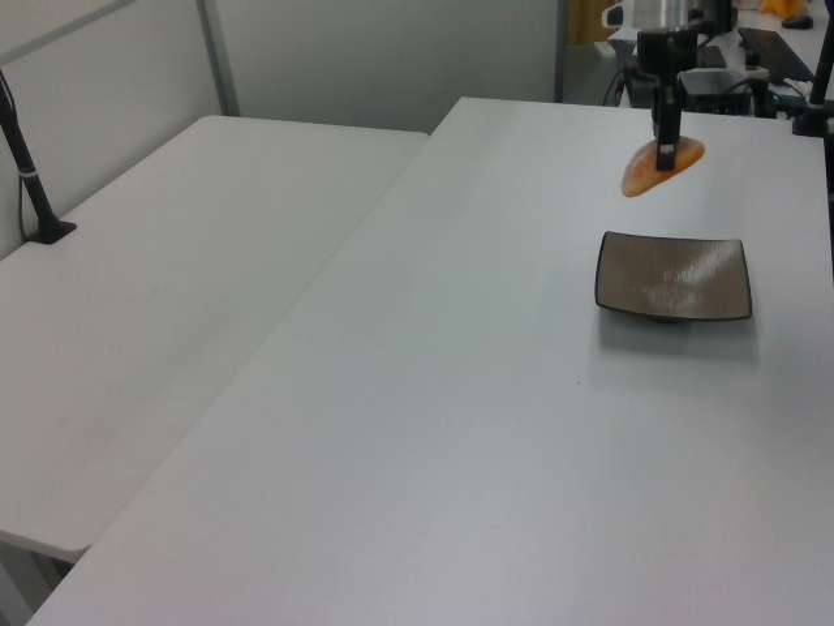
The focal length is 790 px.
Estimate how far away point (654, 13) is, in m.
0.988
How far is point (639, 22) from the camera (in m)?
1.010
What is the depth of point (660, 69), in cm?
101.7
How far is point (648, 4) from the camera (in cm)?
98.9
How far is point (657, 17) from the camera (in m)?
0.988
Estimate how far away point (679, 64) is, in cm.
101.1
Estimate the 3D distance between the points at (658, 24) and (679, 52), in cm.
4.6
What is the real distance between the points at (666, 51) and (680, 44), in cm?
1.8
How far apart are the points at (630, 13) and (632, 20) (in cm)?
1.0
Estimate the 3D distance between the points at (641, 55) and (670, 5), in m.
0.072
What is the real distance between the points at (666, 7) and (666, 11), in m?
0.005
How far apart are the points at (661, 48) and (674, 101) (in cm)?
6.9
